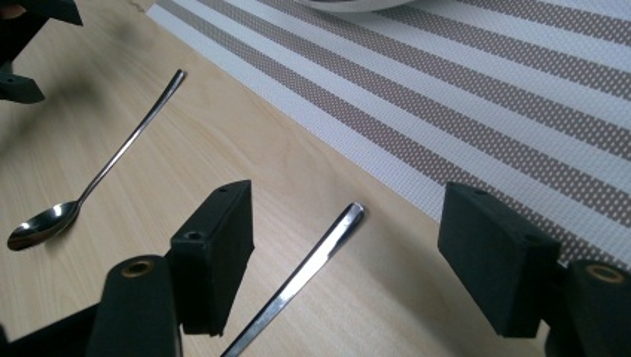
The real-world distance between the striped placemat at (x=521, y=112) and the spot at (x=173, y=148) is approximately 21.4 cm.
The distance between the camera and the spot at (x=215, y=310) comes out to 7.1 cm.
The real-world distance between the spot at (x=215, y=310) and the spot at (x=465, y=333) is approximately 9.9 cm.
